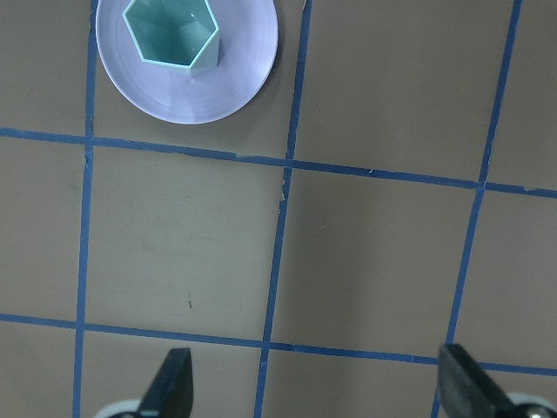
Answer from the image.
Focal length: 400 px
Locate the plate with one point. (x=235, y=84)
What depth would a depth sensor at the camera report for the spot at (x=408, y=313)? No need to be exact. around 53 centimeters
